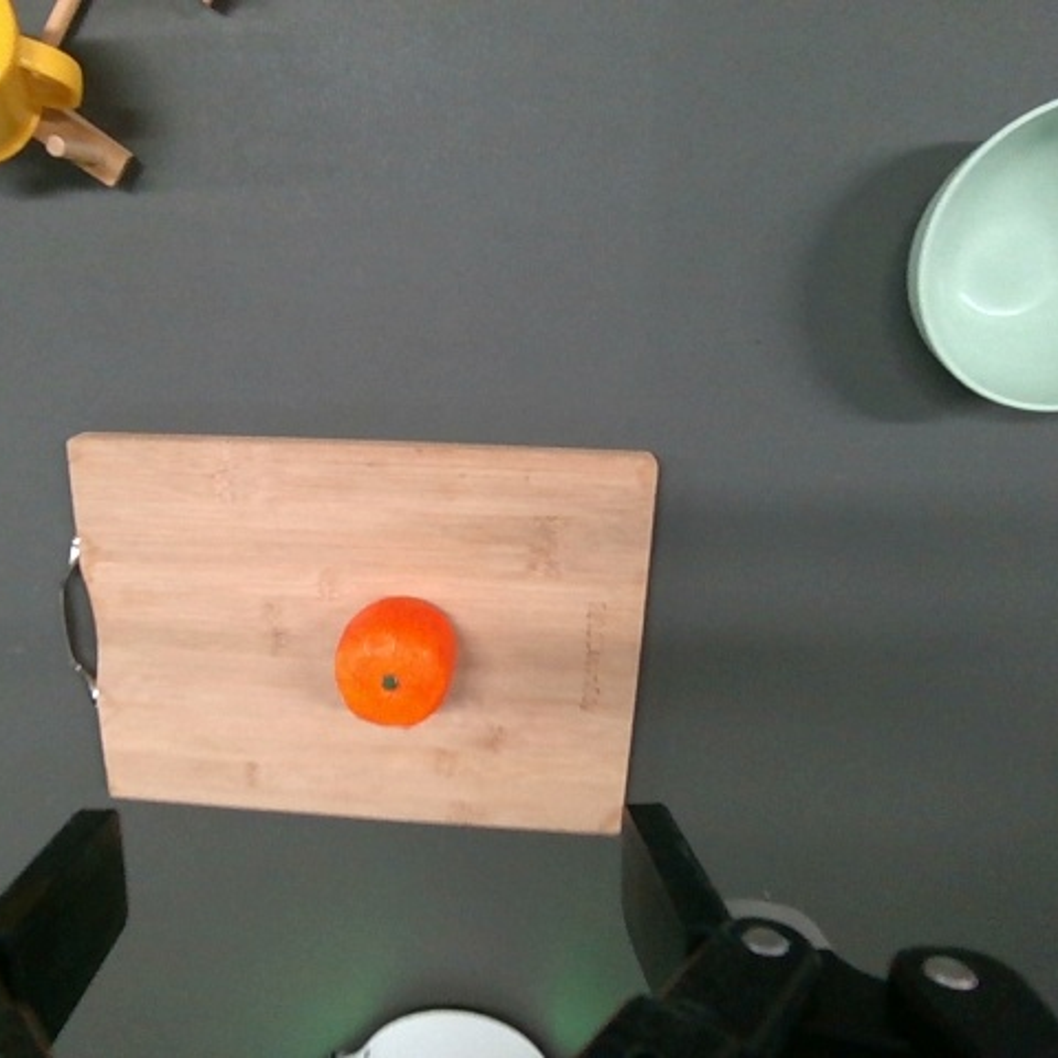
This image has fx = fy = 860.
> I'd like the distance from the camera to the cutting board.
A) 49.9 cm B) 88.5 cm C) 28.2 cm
A
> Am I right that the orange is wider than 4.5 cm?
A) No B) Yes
B
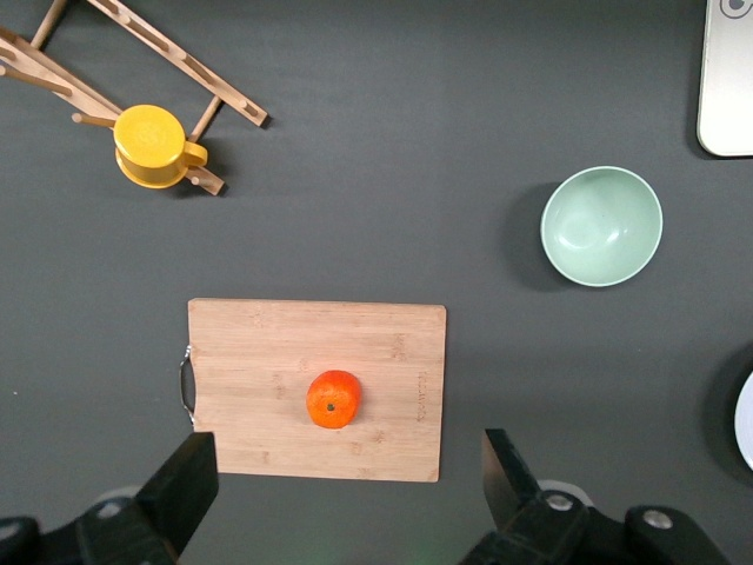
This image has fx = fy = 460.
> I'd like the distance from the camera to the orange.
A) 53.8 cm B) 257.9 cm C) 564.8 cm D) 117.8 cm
A
